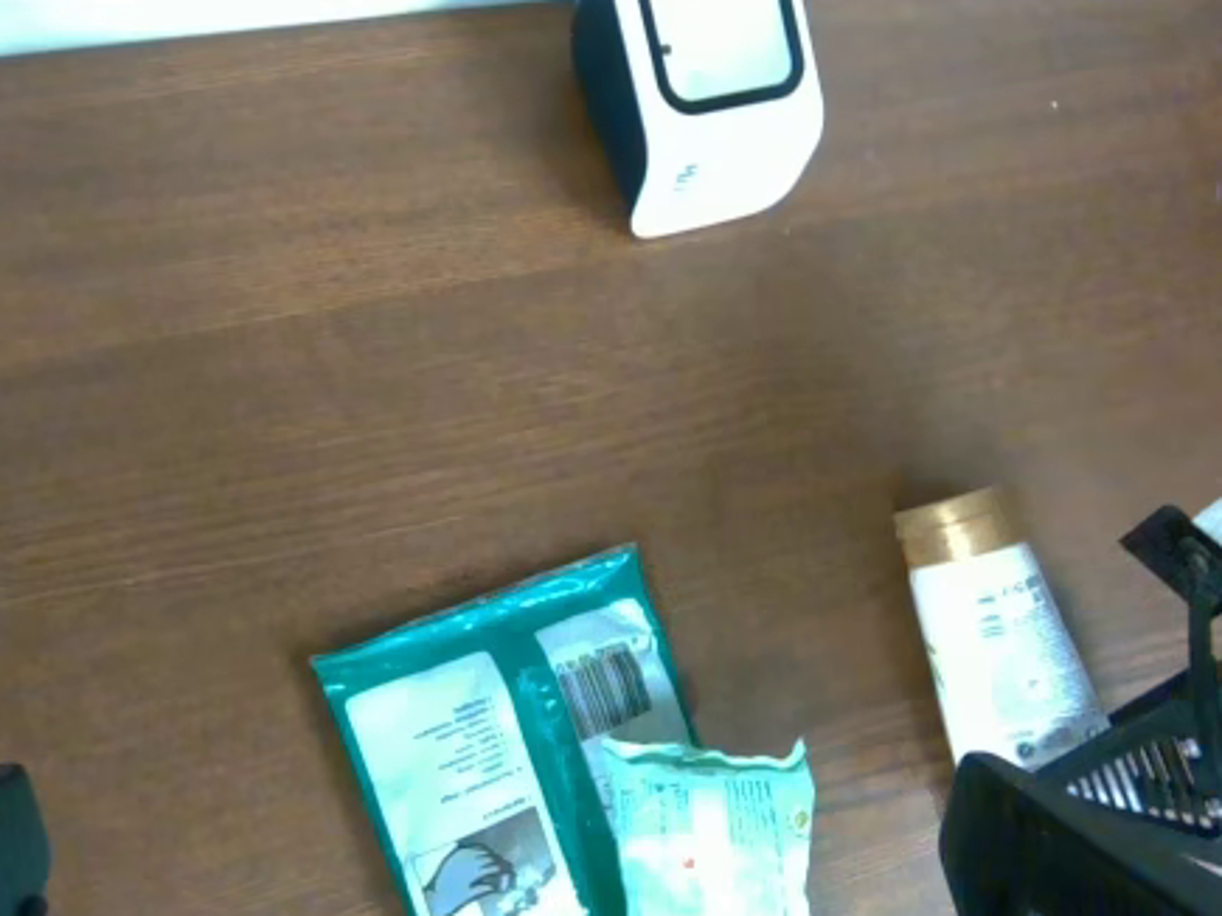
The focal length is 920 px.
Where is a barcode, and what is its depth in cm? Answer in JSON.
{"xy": [599, 678], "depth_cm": 36.7}
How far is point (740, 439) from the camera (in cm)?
42.7
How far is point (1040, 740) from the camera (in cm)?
37.6
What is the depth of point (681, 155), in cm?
39.2
